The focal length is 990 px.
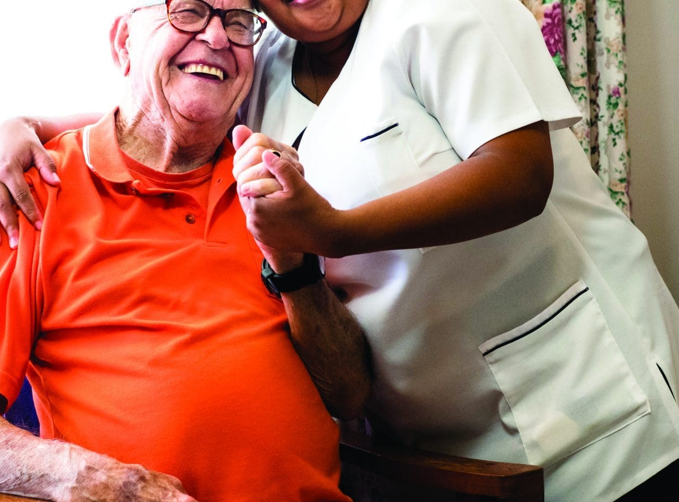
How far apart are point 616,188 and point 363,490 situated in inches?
43.7

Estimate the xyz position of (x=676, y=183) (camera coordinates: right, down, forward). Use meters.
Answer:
(0.97, -0.20, 3.00)

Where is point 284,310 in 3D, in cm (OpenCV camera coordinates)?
(-8, 9, 145)

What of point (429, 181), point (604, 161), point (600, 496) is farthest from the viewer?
point (604, 161)

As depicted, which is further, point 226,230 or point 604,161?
point 604,161

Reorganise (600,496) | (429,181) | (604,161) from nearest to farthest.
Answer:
1. (429,181)
2. (600,496)
3. (604,161)

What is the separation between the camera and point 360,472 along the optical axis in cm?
189

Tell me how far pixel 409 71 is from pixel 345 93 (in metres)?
0.11

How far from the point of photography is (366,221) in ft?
3.92

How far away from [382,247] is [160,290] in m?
0.34

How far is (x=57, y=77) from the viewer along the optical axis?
1.84m

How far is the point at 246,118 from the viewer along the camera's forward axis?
1.64m

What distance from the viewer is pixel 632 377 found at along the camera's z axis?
4.74 ft

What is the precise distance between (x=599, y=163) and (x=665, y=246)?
52cm

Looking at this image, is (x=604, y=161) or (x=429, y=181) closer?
(x=429, y=181)

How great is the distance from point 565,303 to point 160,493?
2.07ft

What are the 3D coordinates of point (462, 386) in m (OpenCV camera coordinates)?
(0.17, 0.19, 1.46)

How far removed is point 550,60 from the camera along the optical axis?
141 centimetres

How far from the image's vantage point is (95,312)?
4.47 ft

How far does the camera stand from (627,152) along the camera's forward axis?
263 centimetres

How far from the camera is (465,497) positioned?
55.2 inches

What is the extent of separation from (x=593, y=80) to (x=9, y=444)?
1907mm
